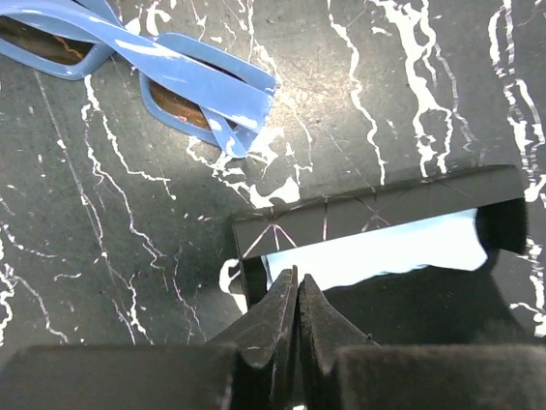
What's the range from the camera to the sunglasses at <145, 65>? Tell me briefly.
About 0.16 meters.
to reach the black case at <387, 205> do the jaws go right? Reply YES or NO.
YES
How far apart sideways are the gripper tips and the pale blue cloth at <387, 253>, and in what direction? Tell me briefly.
Best guess: 0.05 meters right.
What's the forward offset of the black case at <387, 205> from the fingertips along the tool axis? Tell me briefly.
Looks like 0.05 meters.
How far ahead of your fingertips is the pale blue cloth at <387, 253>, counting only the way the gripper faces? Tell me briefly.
Roughly 0.05 meters ahead of the tips.
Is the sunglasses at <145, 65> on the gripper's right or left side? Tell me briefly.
Confirmed: left.
